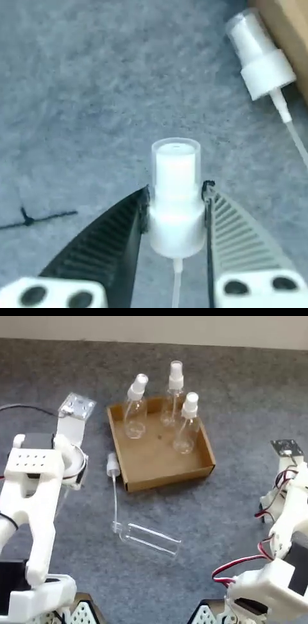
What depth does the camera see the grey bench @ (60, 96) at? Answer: 0.175 metres
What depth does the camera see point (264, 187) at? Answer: 0.168 metres
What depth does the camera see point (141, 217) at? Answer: 0.120 metres
